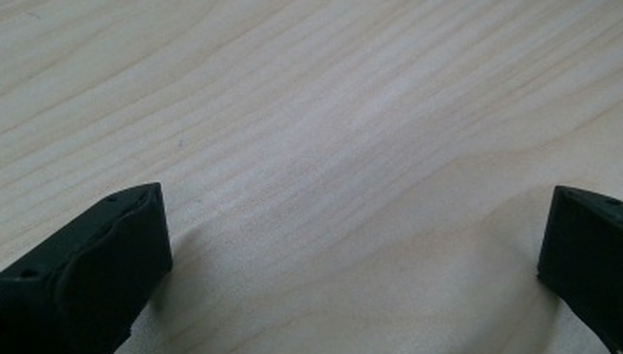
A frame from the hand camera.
(1) Would you say pixel 454,298 sits under 7 inches away from the camera? Write 1 for yes and 0 for no.
Solution: 1
(2) Would you say pixel 429,198 sits under 2 inches away from the camera? Write 1 for yes and 0 for no.
Solution: 0
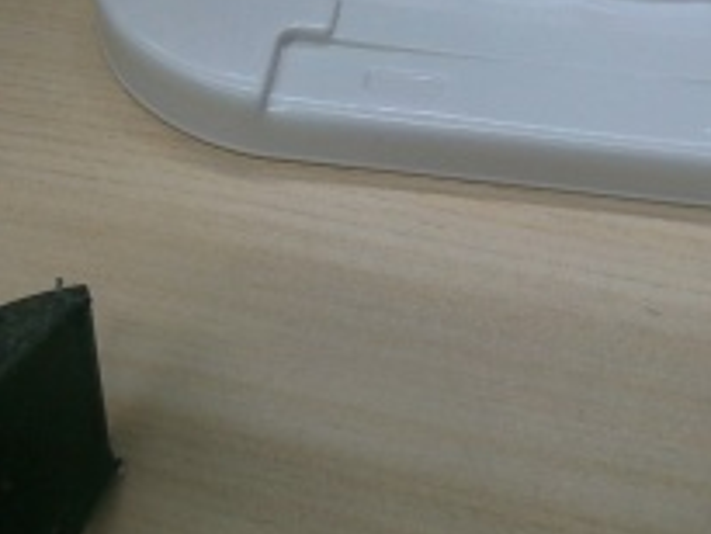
(3) Would you say pixel 244,116 sits under 3 inches away from the camera? Write 1 for yes and 0 for no.
Solution: 0
(4) Would you say pixel 521,303 sits under 7.4 inches away from the camera? Write 1 for yes and 0 for no.
Solution: 1
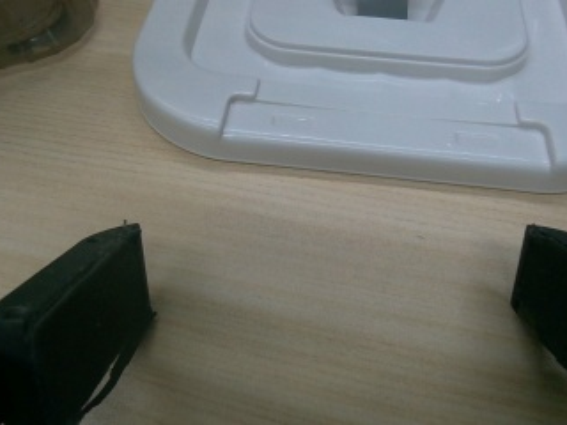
(5) Would you say pixel 93,110 sits under 3.3 inches away from the camera? Write 1 for yes and 0 for no.
Solution: 0
(6) Would you say pixel 348,353 sits under 8.6 inches away from the camera? Write 1 for yes and 0 for no.
Solution: 1
